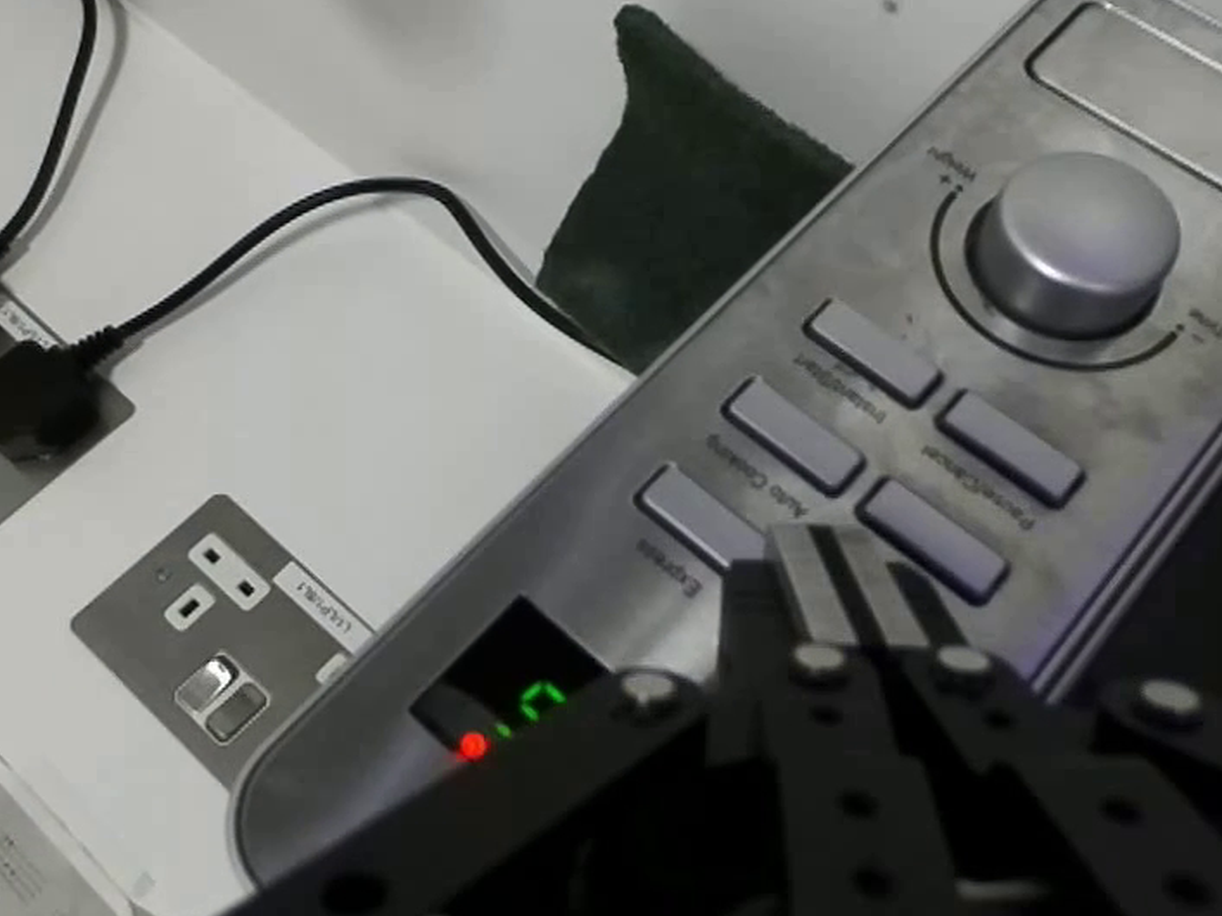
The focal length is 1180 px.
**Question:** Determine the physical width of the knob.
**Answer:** 3.1 cm

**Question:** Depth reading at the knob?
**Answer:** 19.6 cm

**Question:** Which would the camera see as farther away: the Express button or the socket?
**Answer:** the socket

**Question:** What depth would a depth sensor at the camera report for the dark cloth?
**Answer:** 39.1 cm

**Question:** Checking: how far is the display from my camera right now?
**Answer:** 17.5 cm

